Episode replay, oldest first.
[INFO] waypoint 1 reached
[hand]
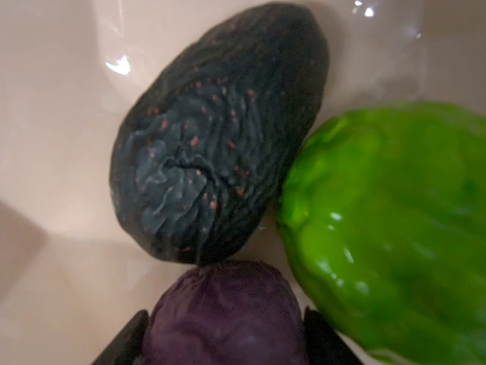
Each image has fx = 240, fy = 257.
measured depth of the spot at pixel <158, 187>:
2.6 in
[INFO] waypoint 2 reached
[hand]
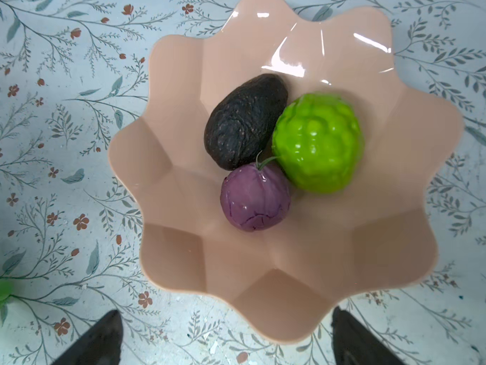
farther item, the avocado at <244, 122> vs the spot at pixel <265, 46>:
the spot at pixel <265, 46>
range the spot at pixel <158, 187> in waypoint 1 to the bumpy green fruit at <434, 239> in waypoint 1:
2.6 in
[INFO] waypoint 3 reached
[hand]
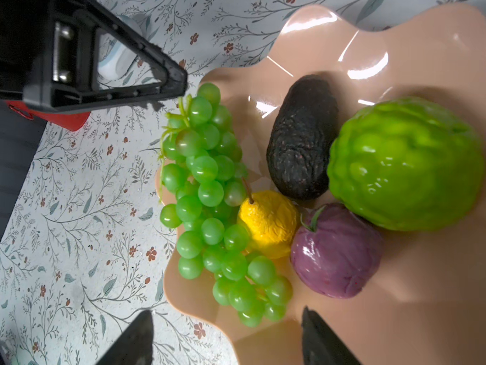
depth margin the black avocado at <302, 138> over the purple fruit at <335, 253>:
1.4 in
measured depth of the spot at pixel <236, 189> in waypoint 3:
6.9 in
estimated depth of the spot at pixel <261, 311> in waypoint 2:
6.5 in
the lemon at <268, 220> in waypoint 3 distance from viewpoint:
6.6 in
